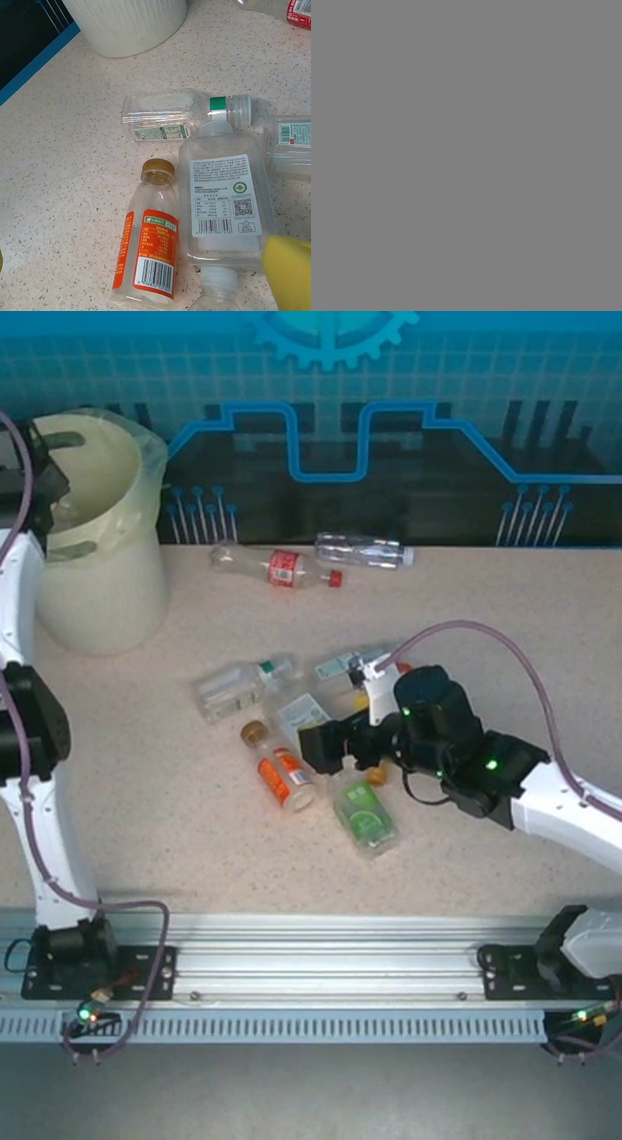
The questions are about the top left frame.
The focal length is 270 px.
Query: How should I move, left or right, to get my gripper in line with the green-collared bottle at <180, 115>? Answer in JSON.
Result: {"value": "right"}
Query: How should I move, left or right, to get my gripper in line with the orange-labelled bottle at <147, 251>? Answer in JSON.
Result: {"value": "right"}
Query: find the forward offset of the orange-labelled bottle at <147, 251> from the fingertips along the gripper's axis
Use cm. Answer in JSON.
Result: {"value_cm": 10.8}
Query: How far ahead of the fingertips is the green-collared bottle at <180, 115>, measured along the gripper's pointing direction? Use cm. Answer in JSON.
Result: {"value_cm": 24.5}
